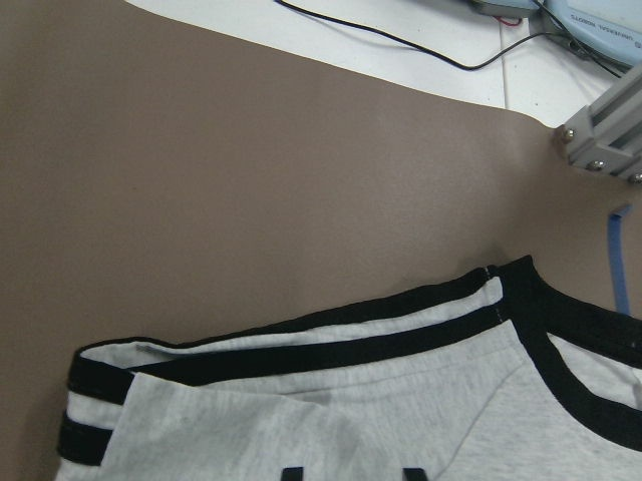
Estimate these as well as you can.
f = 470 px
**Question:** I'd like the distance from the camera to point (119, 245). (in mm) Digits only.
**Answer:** 213

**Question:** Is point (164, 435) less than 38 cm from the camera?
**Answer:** Yes.

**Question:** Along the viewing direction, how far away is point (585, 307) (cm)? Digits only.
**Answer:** 26

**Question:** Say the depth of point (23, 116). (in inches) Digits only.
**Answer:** 9

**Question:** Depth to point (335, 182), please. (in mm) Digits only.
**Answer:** 257

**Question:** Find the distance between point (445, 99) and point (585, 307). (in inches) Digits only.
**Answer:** 6

